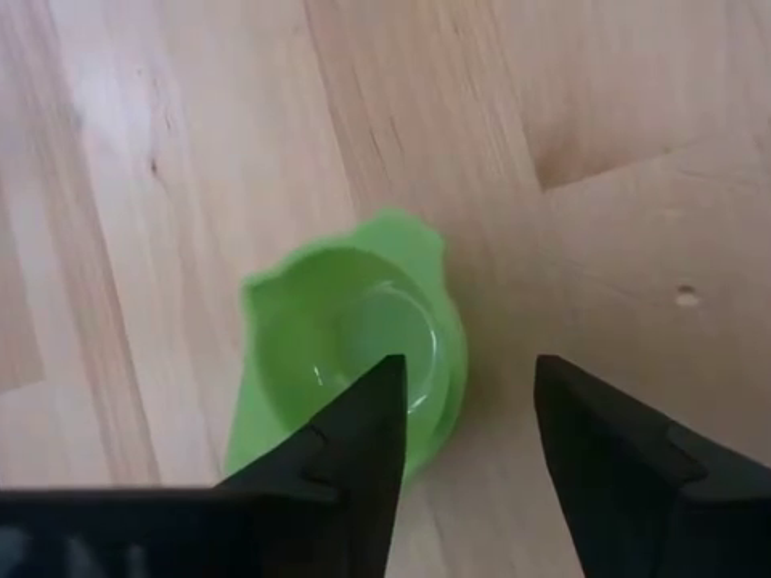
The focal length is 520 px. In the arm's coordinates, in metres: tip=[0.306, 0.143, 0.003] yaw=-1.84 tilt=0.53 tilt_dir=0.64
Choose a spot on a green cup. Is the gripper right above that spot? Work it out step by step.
Green cup: pixel (349, 305)
Spot straight below the gripper: (499, 366)
Error right in the image ≈ -0.035 m
Error up in the image ≈ 0.014 m
Image right, in the arm's axes = (cos(yaw), sin(yaw)) = (cos(-1.84), sin(-1.84)) = (-0.266, -0.964)
Image up, in the arm's axes = (-sin(yaw), cos(yaw)) = (0.964, -0.266)
Move = error right × image right + error up × image up = -0.035 × (-0.266, -0.964) + 0.014 × (0.964, -0.266) = (0.023, 0.030) m
Goal = tip + move = (0.306, 0.143) + (0.023, 0.030) = (0.329, 0.173) m
Length of the move = √(0.023² + 0.030²) = 0.038 m
Lined up (within 0.02 m)? 0.038 ≥ 0.02, so no
